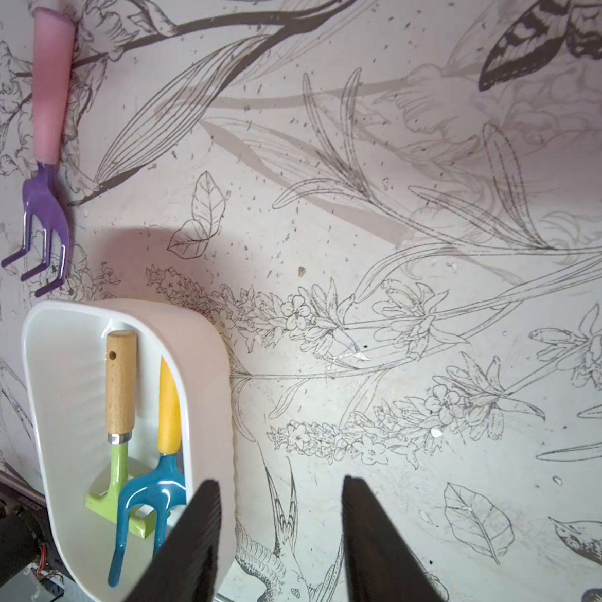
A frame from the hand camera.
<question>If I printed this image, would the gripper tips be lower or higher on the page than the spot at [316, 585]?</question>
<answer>Higher.</answer>
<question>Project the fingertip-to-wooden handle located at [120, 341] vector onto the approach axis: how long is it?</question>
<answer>Around 17.7 cm.</answer>
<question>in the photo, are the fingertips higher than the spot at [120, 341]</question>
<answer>No.</answer>
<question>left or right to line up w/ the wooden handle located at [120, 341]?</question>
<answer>Left.</answer>
